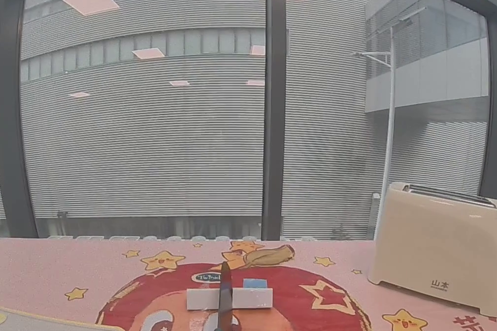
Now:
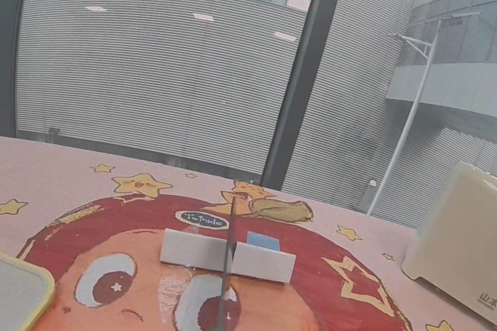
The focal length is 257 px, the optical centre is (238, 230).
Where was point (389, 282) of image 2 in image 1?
[354, 291]
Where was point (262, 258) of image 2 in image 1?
[251, 295]
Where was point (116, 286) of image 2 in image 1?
[164, 328]
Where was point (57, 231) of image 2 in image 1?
[116, 304]
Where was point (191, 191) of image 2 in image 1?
[200, 257]
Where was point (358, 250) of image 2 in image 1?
[330, 272]
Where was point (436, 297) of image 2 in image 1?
[397, 293]
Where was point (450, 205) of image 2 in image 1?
[385, 222]
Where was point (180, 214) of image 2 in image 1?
[195, 276]
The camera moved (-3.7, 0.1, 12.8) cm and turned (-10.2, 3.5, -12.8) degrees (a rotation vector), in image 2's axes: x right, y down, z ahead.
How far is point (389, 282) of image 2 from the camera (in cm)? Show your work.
In image 1: (354, 291)
Lens distortion: too large to triangulate
Estimated depth ~ 27.3 cm
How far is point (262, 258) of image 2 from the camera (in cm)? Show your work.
In image 1: (251, 295)
Lens distortion: small
Without the rotation = (251, 295) rotated by (10.2, -3.5, 12.8) degrees = (226, 248)
Parallax in x = 226 - 262 = -36 px
Pixels from centre = 226 - 238 = -12 px
Depth = (focal length * move right - pixels from centre * move ahead) / parallax = (257 * (-3.7) - (-12) * 12.8) / (-36) = (-950.9 - (-153.6)) / (-36) = -797.3 / (-36) = 22.1 cm
